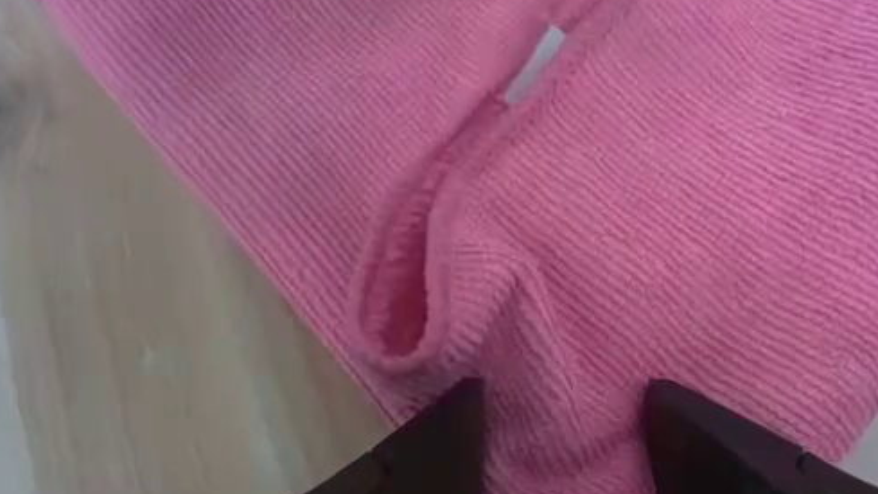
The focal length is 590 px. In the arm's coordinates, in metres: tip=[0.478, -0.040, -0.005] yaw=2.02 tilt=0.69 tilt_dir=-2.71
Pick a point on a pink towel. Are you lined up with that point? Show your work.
Pink towel: pixel (688, 207)
Spot straight below the gripper: (567, 398)
Error right in the picture ≈ 0.025 m
Error up in the picture ≈ 0.038 m
Picture right, in the arm's axes = (cos(yaw), sin(yaw)) = (cos(2.02), sin(2.02)) = (-0.434, 0.901)
Picture up, in the arm's axes = (-sin(yaw), cos(yaw)) = (-0.901, -0.434)
Move = error right · picture right + error up · picture up = 0.025 · (-0.434, 0.901) + 0.038 · (-0.901, -0.434) = (-0.045, 0.006) m
Target = tip + move = (0.478, -0.040) + (-0.045, 0.006) = (0.433, -0.034) m
Length of the move = √((-0.045)² + 0.006²) = 0.045 m
Lined up (within 0.02 m)? 0.045 ≥ 0.02, so no
